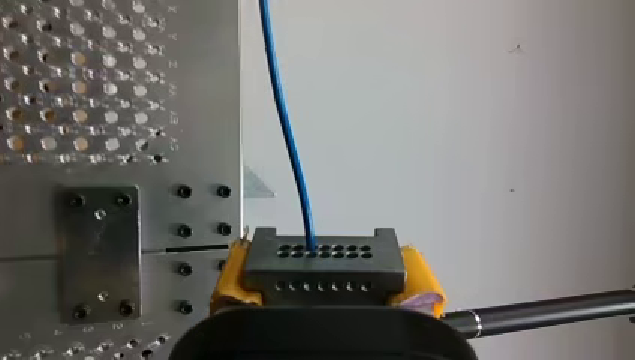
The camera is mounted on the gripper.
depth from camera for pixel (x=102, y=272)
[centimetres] 32.5
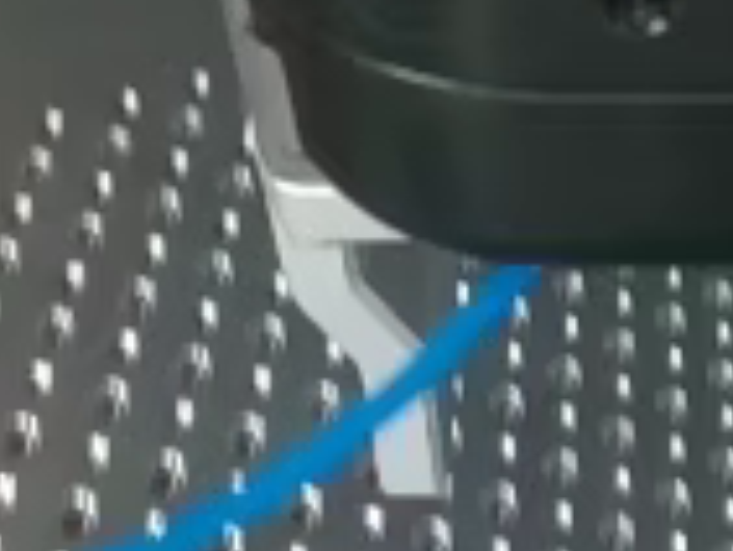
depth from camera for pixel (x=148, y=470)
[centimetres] 32.4
